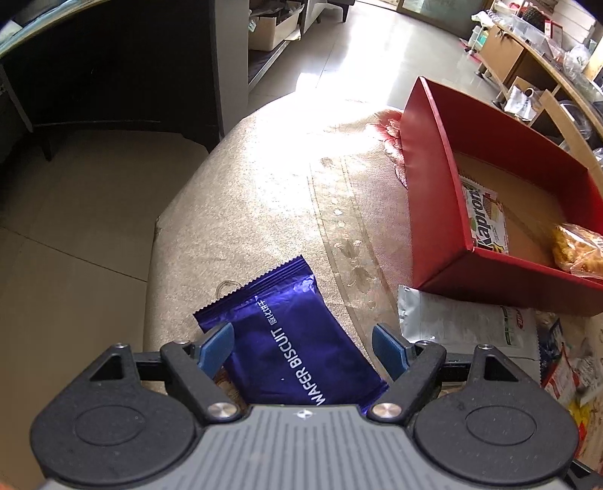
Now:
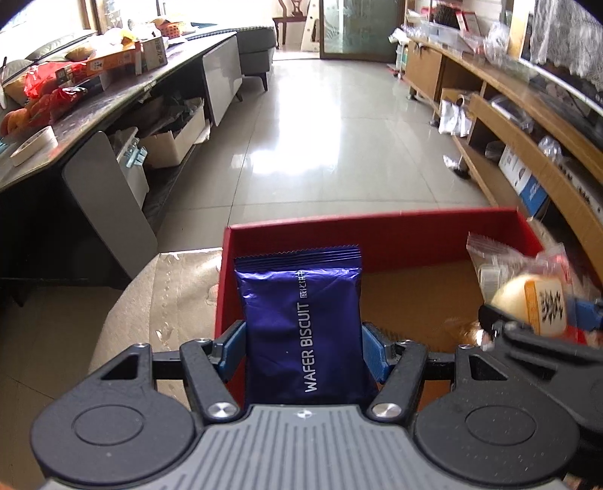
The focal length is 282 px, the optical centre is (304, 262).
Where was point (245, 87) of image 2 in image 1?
[325, 13]
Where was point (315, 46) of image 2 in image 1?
[393, 0]
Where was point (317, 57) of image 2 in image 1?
[393, 9]
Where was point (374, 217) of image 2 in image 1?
[515, 120]
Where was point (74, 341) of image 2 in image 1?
[112, 192]
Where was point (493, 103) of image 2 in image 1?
[561, 104]
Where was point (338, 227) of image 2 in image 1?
[494, 115]
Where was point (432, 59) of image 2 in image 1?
[512, 49]
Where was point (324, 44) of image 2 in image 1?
[404, 1]
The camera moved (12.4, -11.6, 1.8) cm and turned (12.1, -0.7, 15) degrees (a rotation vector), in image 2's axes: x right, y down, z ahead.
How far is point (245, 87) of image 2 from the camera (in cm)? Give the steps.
Match in image 1: (325, 13)
Lens distortion: too large to triangulate
Estimated depth ≈ 136.8 cm
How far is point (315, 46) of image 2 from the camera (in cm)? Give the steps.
Match in image 1: (393, 0)
Lens distortion: too large to triangulate
Estimated depth ≈ 199.7 cm
